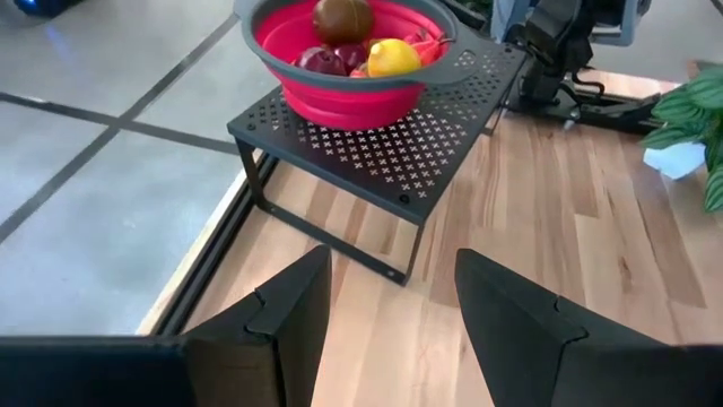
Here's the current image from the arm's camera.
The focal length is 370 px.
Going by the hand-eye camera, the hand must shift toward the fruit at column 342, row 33 up.
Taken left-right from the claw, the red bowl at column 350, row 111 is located 0.02 m left.
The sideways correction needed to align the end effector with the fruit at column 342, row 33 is 0.03 m left.
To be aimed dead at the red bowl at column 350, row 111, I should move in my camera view up.
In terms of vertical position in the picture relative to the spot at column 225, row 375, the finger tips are further up.
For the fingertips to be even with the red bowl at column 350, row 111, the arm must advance 0.24 m.
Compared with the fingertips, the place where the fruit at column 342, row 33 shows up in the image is higher.
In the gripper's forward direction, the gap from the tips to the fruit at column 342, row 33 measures 0.31 m.
